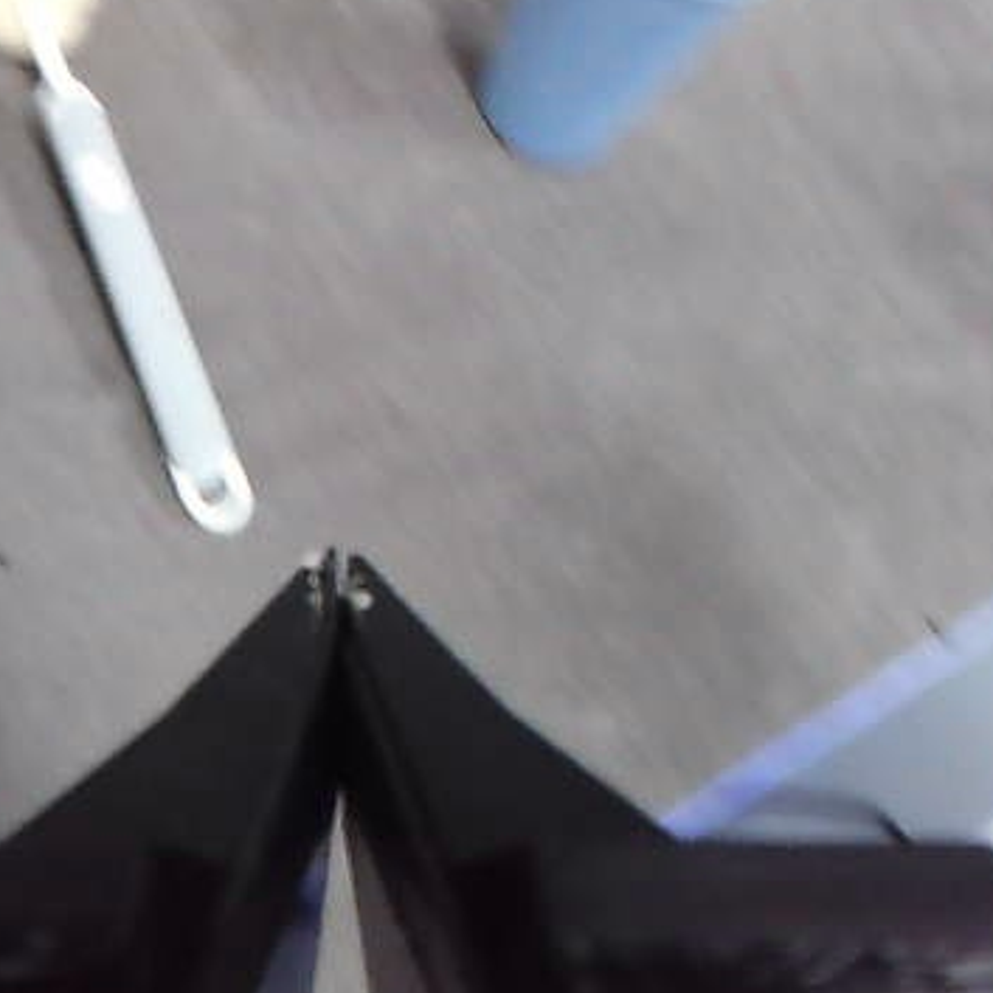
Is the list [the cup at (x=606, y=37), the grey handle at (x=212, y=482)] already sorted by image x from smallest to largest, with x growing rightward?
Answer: No.
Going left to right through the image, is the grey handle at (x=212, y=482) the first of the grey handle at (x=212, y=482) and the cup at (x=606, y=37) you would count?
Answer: Yes.
